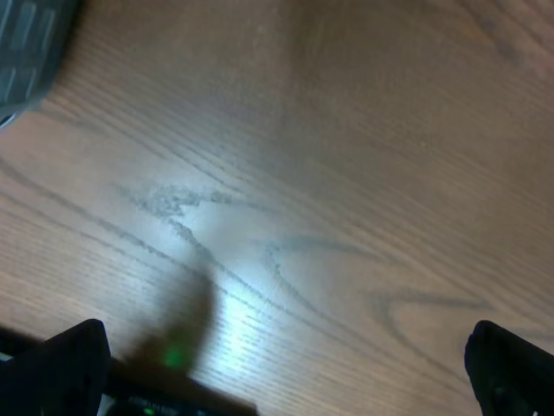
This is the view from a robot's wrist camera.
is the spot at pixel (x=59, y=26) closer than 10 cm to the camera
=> No
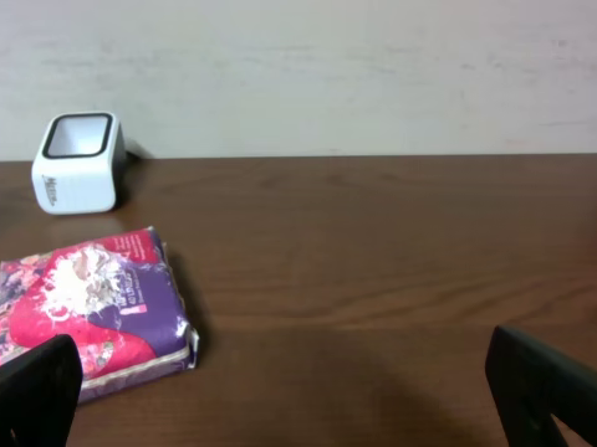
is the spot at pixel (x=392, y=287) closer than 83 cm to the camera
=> Yes
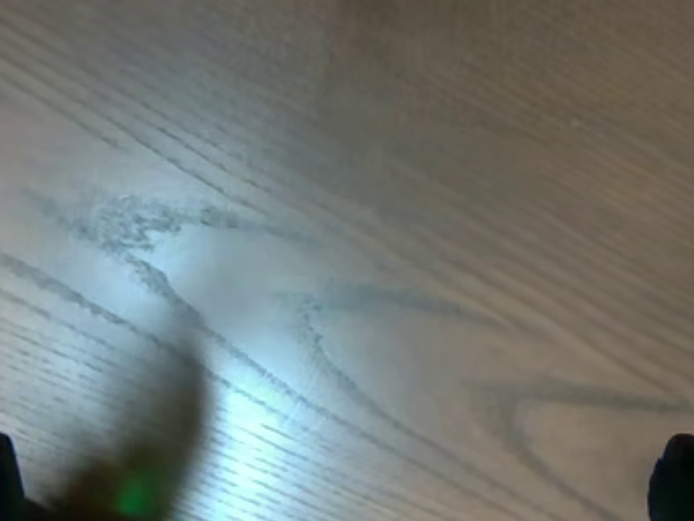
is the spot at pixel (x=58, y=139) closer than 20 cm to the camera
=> No
